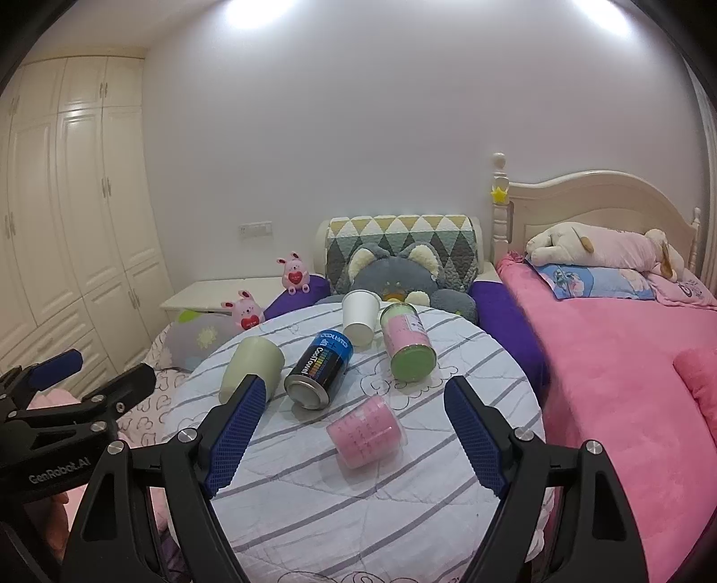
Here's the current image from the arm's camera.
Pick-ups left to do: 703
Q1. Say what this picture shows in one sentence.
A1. A robot gripper is in front of a round table with several cups and cans on it, in a bedroom.

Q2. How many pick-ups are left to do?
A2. 703 pick-ups

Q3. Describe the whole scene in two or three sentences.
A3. A round table with a striped white cover stands in the middle of a bedroom, holding a few cups and cans, some of them lying on their sides. Behind it are a big grey plush toy and two small pink toys, with tall cream cupboards on the left and a pink bed on the right. Black gripper parts with blue pads reach in from the bottom and left of the view.

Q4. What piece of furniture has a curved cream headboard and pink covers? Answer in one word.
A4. Bed

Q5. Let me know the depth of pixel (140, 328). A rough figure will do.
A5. ~1547 millimeters

